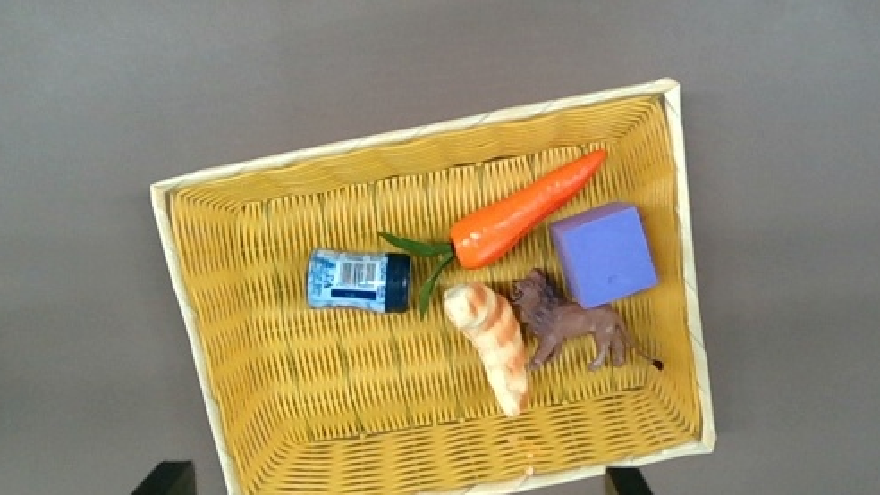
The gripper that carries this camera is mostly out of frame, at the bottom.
(1) What's the forward offset of the yellow basket @ <235, 426> from the fingertips along the tool axis?
Solution: Approximately 38.0 centimeters
(2) does the gripper need to shift left to line up with the yellow basket @ <235, 426>
(yes/no)
Solution: Yes
